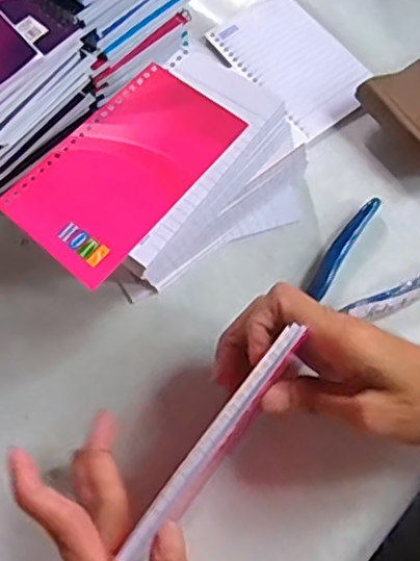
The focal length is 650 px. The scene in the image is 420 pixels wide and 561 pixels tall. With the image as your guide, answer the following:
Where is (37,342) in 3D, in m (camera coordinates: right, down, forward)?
(-0.109, 0.037, 0.433)

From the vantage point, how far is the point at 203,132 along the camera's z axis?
374 mm

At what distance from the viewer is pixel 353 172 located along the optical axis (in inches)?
17.76

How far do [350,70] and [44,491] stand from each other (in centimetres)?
35.2

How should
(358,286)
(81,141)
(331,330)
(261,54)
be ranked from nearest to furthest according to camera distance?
(331,330), (81,141), (358,286), (261,54)

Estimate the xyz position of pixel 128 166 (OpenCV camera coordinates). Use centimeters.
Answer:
(-4.7, -6.7, 37.2)

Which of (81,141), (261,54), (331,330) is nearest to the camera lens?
(331,330)

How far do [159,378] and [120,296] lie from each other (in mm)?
60

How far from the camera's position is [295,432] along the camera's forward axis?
1.298 ft

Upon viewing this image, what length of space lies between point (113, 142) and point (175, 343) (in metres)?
0.132

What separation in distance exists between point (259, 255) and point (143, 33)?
179 mm

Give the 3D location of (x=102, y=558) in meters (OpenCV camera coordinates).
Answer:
(-0.046, 0.117, 0.310)

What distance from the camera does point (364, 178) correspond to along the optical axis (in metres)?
0.448

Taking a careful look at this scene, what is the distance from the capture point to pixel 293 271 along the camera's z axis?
0.432 metres

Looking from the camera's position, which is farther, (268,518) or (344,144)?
(344,144)

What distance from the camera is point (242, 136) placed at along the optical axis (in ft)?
1.220

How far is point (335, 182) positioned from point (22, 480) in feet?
0.878

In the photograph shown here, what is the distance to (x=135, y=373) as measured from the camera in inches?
16.39

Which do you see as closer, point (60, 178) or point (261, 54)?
point (60, 178)

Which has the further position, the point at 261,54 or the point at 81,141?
the point at 261,54

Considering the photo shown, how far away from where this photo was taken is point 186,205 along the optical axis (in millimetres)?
362

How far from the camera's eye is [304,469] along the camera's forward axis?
1.281 feet

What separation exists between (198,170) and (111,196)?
5.1 centimetres
